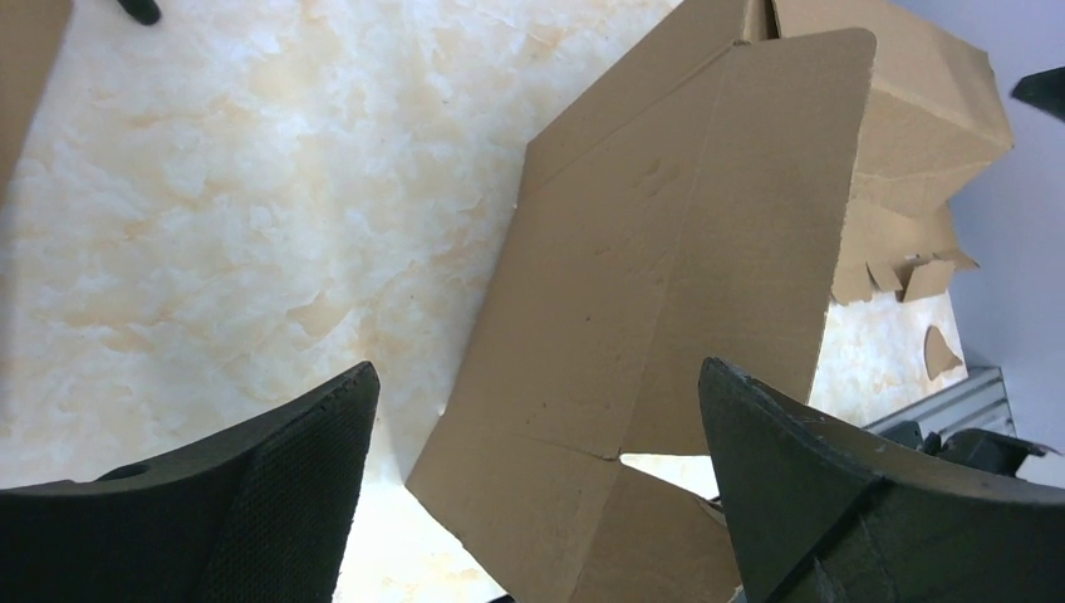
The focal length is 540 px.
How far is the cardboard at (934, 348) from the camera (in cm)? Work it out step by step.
True size ≈ 5.8 cm
Edge pixels: (926, 333), (946, 371)
Size in pixels = √((946 − 926)² + (371 − 333)²) = 43 px
Distance = focal length × true size ÷ size in pixels = 540 × 5.8 ÷ 43 = 72.8 cm
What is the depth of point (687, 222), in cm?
20.6
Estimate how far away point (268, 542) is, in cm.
8.9
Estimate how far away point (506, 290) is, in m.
0.383
